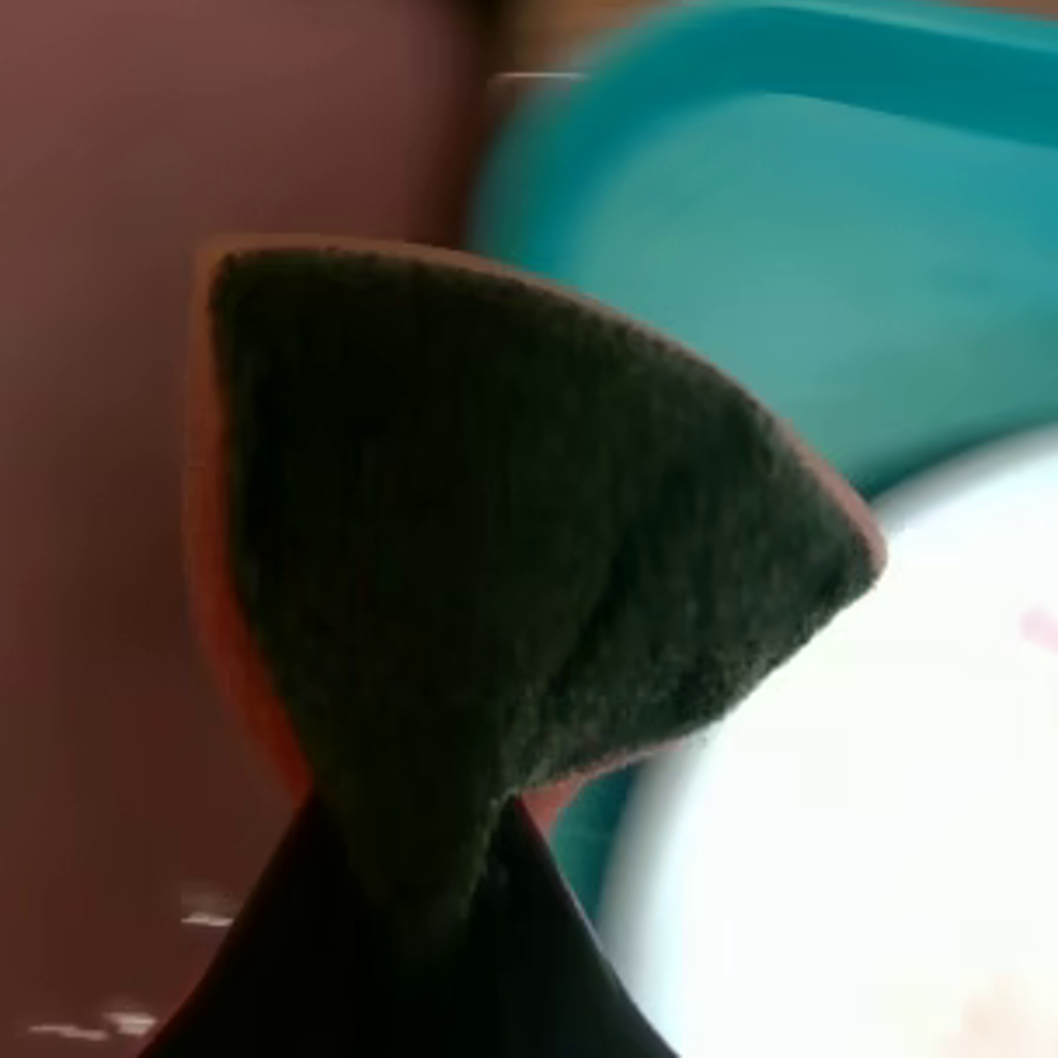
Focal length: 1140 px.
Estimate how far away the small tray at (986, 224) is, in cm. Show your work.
True size ~ 7.0 cm
Opposite edges: (980, 441), (1052, 26)
Size in pixels = sqrt((1052 - 980)**2 + (441 - 26)**2) = 421 px
Depth = focal length * true size / size in pixels = 1140 * 7.0 / 421 = 19.0 cm
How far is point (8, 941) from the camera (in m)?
0.205
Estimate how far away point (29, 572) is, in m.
0.205
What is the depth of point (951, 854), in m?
0.195
